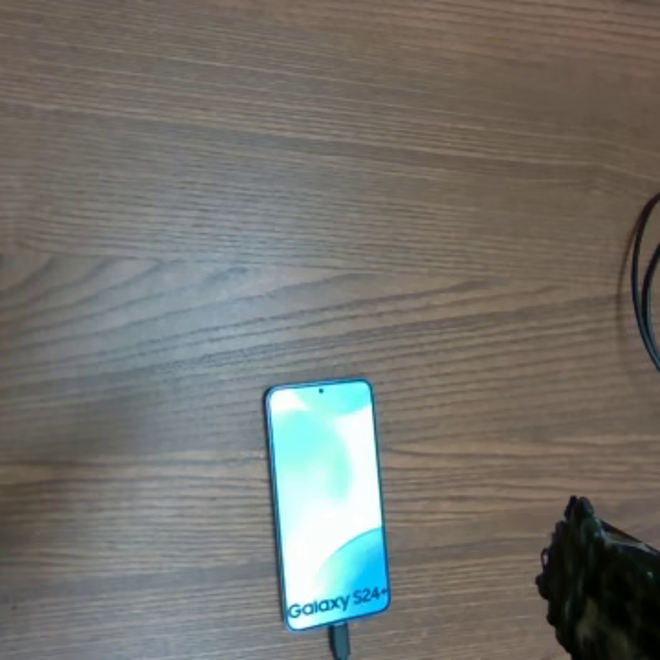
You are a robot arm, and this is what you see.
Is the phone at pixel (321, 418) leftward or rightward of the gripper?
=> Pretty sure it's right.
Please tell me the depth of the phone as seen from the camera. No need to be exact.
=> It's 40 cm away.
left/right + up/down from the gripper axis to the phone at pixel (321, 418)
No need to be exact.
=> It's 3 cm to the right and 15 cm down.
